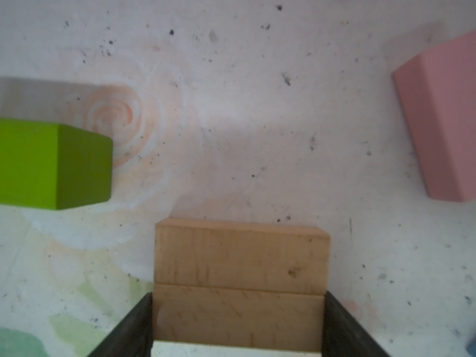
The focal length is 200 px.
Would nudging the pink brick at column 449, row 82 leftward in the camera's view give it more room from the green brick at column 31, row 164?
no
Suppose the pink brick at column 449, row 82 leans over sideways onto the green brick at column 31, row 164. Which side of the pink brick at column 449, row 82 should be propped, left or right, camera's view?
left
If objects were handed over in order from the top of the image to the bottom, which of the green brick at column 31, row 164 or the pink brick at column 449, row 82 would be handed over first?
the pink brick
